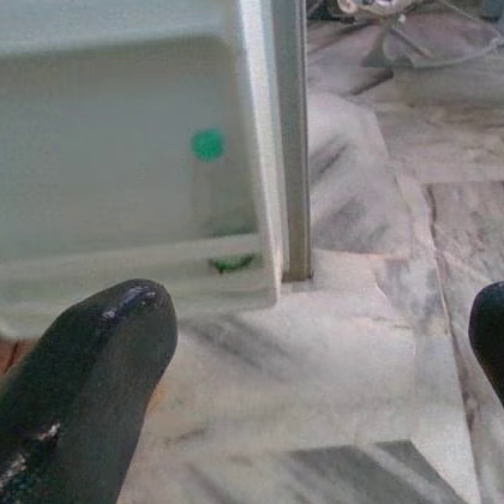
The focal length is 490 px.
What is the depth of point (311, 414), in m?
0.818
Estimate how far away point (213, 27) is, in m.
0.371
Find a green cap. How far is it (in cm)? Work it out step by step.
Position in the image: (207, 143)
Edge pixels: (191, 145), (223, 145)
Span in the image = 223 - 191 = 32 px
Real span ~ 3.0 cm
Depth = focal length * real span / span in the image = 490 * 3.0 / 32 = 45.9 cm
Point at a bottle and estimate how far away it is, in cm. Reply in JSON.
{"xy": [214, 167], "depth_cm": 47.6}
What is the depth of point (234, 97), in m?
0.419
